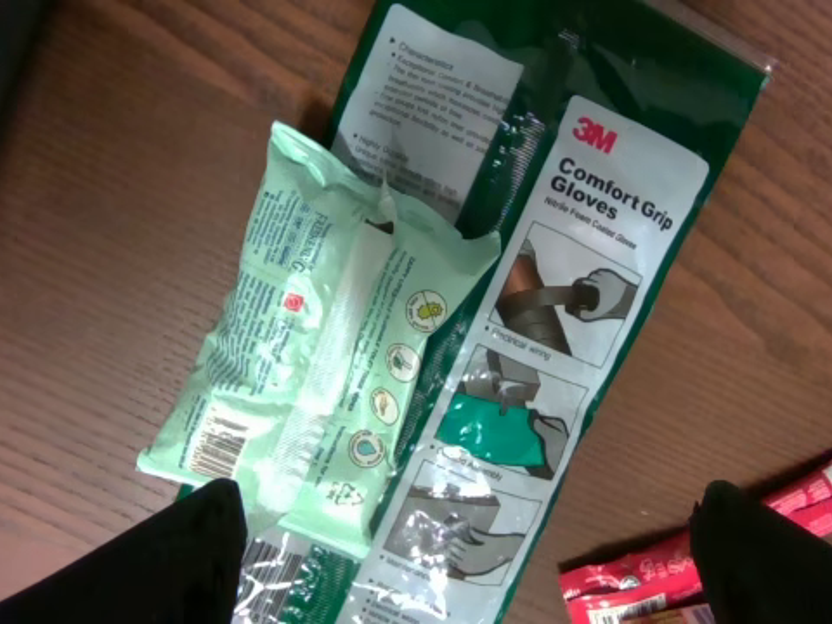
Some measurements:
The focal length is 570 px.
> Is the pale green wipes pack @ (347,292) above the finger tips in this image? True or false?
True.
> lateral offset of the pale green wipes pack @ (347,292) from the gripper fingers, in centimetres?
My estimate is 3.6 cm to the left.
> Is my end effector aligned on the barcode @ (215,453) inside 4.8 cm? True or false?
False
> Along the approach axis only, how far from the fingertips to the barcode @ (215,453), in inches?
Approx. 2.9 in.
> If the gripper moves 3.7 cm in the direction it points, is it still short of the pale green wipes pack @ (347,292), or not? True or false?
True
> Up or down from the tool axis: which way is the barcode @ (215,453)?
The gripper should go down.
